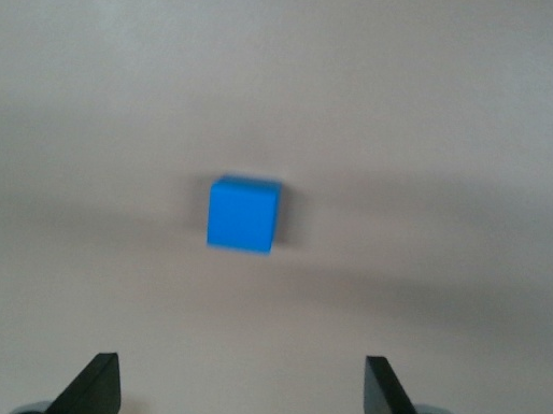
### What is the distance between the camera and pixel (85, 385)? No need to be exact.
approx. 0.12 m

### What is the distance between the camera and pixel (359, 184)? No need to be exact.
approx. 0.35 m

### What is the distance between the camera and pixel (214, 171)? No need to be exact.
approx. 0.35 m

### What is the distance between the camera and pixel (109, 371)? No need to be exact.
approx. 0.14 m

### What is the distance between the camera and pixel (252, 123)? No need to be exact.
approx. 0.34 m

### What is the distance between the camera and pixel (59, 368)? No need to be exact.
approx. 0.42 m

